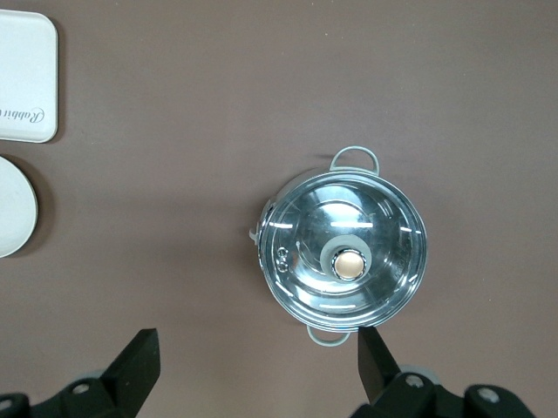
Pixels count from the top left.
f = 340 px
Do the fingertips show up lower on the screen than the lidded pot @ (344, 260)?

yes

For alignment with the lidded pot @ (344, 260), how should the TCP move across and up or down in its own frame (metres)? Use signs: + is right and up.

(0.095, -0.037)

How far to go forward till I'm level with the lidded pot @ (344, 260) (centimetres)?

26.9

